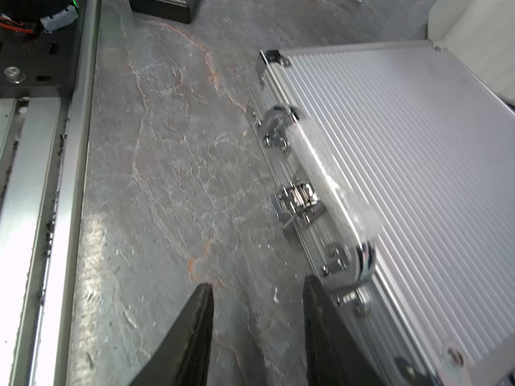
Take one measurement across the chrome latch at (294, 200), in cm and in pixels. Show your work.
True size ≈ 2.7 cm
Opposite edges: (287, 186), (307, 224)
Size in pixels = sqrt((307 - 287)^2 + (224 - 186)^2) = 43 px
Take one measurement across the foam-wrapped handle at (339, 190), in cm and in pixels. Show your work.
True size ≈ 7.0 cm
Opposite edges: (299, 120), (371, 246)
Size in pixels = sqrt((371 - 299)^2 + (246 - 120)^2) = 145 px
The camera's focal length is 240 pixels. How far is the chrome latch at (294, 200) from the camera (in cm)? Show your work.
Depth = focal length * true size / size in pixels = 240 * 2.7 / 43 = 15.1 cm
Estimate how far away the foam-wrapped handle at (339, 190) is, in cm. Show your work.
Depth = focal length * true size / size in pixels = 240 * 7.0 / 145 = 11.6 cm
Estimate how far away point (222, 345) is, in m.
0.138
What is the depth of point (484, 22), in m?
0.272
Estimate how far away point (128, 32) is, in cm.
25.5
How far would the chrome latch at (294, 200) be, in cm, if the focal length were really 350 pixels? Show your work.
Depth = focal length * true size / size in pixels = 350 * 2.7 / 43 = 22.0 cm
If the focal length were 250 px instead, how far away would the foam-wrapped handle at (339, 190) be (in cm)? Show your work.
Depth = focal length * true size / size in pixels = 250 * 7.0 / 145 = 12.1 cm
